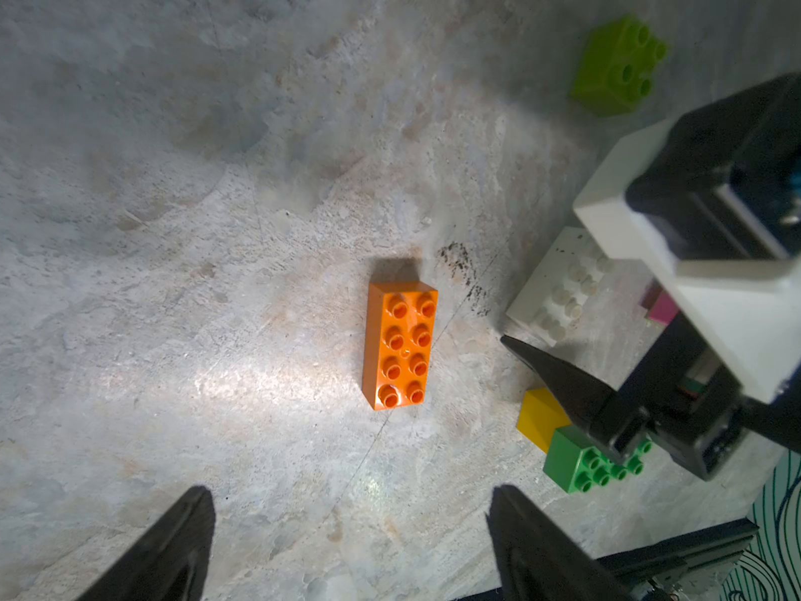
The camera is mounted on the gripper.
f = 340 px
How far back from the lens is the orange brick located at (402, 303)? Approx. 16.7 cm.
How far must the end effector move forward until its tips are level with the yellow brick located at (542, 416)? Approx. 11.9 cm.
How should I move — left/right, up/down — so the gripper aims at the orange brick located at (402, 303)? Right by 2.5 cm; up by 1.4 cm.
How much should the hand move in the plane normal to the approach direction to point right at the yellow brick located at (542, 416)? Right by 13.5 cm; down by 8.4 cm.
